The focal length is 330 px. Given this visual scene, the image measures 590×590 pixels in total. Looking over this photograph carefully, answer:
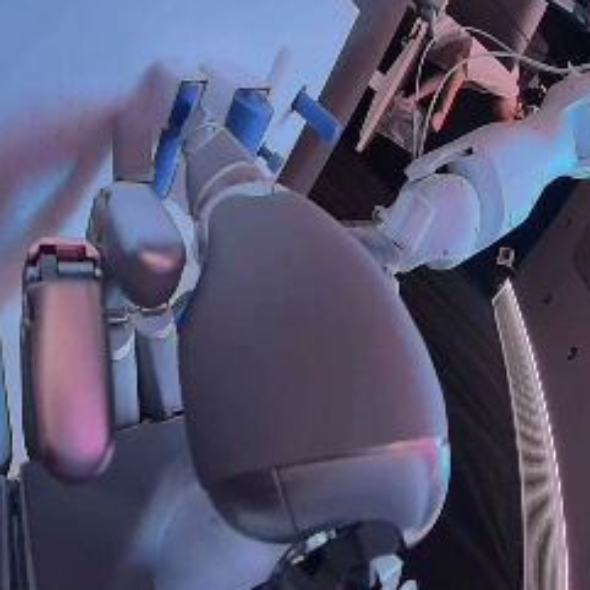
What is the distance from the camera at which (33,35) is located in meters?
0.055

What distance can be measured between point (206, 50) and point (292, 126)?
0.189m

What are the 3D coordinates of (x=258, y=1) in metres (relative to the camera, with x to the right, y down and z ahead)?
(-0.011, -0.118, 0.139)

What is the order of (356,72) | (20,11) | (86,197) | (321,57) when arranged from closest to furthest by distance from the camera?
(20,11), (86,197), (321,57), (356,72)

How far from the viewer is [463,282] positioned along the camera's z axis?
8.975ft

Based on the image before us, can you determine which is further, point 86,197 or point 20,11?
point 86,197

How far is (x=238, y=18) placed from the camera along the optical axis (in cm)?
13.5

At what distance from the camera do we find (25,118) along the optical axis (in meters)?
0.068

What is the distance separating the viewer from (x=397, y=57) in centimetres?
147.3

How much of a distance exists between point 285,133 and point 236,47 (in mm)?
154

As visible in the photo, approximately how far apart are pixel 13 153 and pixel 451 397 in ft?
6.459

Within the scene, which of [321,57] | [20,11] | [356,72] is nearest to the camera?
[20,11]

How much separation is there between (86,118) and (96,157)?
0.061 ft

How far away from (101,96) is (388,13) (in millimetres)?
502

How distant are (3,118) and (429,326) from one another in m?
2.116

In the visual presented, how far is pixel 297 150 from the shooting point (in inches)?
16.44

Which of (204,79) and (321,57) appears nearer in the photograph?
(204,79)

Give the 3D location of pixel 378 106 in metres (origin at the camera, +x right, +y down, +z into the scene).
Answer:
(0.477, -0.763, 1.641)

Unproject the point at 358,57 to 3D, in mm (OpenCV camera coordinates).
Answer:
(104, -258, 420)

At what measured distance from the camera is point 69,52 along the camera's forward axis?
2.70 inches

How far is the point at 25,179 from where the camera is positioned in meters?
0.080

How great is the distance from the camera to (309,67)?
0.259m
